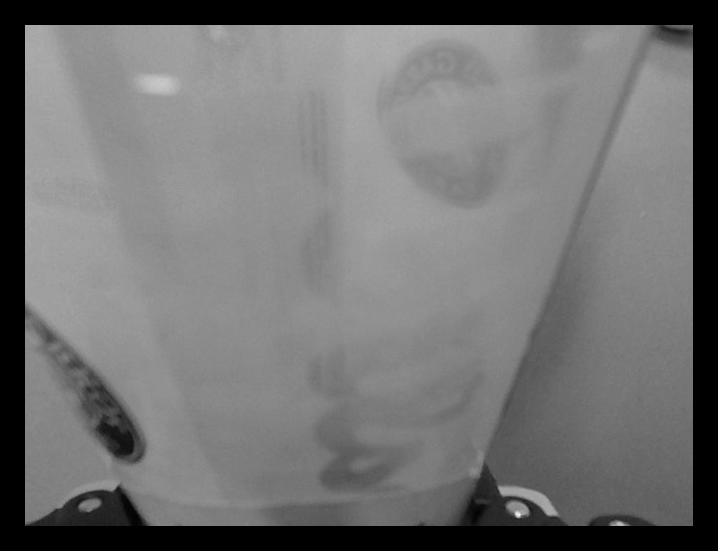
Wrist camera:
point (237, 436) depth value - 0.09m
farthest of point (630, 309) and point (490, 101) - point (630, 309)
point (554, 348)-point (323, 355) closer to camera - point (323, 355)
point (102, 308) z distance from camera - 0.09m
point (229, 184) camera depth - 0.09m
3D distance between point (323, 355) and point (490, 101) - 0.10m
